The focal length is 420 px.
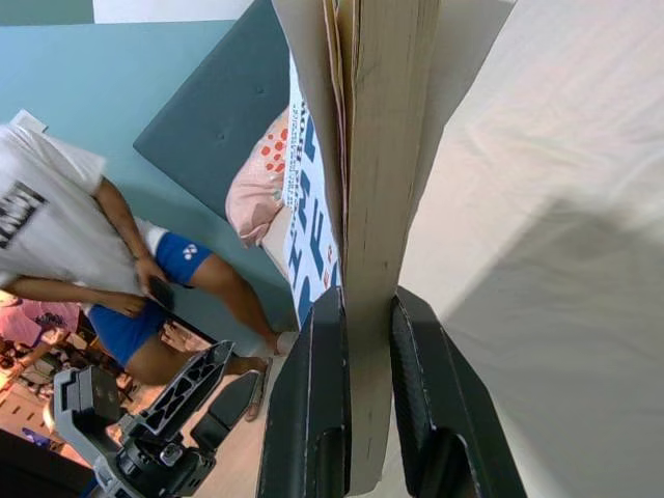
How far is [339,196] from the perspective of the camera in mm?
89

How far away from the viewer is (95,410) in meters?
0.296

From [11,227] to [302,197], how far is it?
119.5cm

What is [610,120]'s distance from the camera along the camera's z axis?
360mm

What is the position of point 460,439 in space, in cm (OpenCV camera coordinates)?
(2.0, 3.1, 6.4)

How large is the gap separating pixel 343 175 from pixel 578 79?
48.9 cm

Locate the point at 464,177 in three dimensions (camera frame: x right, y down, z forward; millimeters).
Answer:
(161, -77, 515)

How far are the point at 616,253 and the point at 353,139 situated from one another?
9.72 inches

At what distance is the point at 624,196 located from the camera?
285 mm

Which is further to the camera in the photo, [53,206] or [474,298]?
[53,206]

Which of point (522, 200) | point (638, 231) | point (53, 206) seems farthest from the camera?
point (53, 206)

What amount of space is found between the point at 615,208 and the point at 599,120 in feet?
0.432

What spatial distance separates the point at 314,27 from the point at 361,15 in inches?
0.49

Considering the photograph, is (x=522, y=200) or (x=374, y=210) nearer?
(x=374, y=210)

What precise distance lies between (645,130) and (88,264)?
4.266 ft

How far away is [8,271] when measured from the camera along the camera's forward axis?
1.126 metres

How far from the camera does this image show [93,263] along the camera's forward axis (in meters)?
1.208

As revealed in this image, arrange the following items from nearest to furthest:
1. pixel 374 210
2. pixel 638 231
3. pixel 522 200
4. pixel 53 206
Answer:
pixel 374 210, pixel 638 231, pixel 522 200, pixel 53 206

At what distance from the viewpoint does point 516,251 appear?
0.331m

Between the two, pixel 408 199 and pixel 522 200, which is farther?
pixel 522 200

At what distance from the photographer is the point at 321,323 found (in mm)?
84

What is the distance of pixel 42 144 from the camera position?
1.135 m

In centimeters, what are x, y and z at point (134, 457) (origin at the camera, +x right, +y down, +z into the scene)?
(-14.0, 15.2, 29.2)
